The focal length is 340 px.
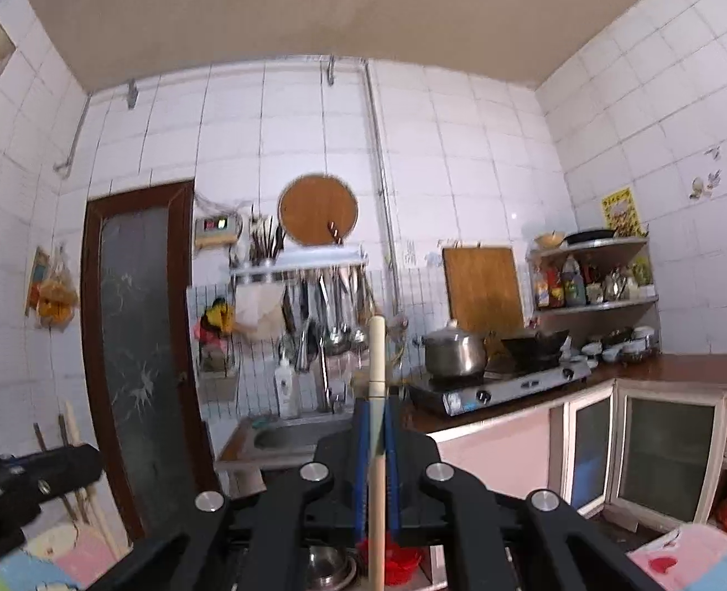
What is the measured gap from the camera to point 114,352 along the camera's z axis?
1.292 m

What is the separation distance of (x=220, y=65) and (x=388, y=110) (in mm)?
1045

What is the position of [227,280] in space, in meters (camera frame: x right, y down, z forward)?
(-0.601, -0.070, 1.428)

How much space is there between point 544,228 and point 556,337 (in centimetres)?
89.6

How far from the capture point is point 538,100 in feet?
6.681

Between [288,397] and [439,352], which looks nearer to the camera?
[439,352]

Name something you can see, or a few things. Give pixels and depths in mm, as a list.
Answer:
- corner shelf [595, 280]: 1548 mm

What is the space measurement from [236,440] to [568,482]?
1276 millimetres

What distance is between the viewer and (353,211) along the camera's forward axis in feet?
5.164

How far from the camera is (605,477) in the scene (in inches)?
42.43

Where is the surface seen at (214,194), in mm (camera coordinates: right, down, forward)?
(-709, -487, 1467)

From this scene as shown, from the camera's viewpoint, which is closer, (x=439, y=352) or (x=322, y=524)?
(x=322, y=524)

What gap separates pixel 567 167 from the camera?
191.8 centimetres

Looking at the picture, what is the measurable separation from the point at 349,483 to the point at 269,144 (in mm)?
1751

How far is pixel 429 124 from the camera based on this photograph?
176.5 cm

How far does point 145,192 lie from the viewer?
1400 mm

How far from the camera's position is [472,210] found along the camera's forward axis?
5.709 ft

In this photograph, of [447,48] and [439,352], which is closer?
[439,352]
